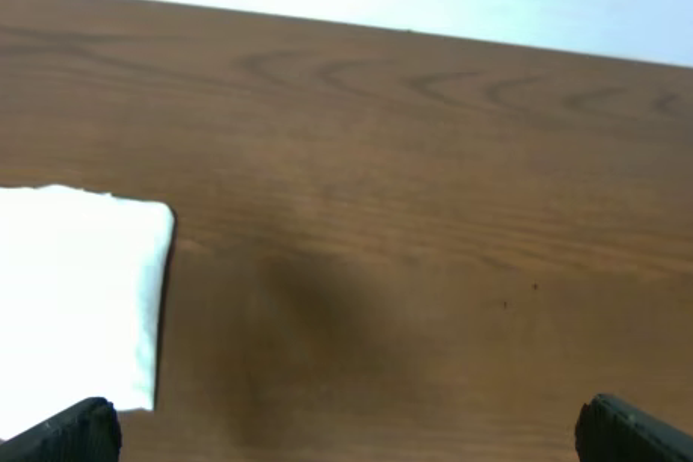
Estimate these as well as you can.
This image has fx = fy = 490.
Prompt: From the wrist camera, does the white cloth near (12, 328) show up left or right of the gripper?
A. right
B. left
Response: B. left

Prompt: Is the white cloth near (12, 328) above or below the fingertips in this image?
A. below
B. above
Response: B. above

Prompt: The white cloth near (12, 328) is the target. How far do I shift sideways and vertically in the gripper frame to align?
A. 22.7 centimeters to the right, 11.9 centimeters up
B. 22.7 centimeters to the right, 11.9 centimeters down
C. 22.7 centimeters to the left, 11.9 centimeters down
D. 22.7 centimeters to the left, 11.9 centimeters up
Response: C. 22.7 centimeters to the left, 11.9 centimeters down

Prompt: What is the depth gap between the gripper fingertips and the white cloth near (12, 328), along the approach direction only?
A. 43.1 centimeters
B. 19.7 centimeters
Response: B. 19.7 centimeters

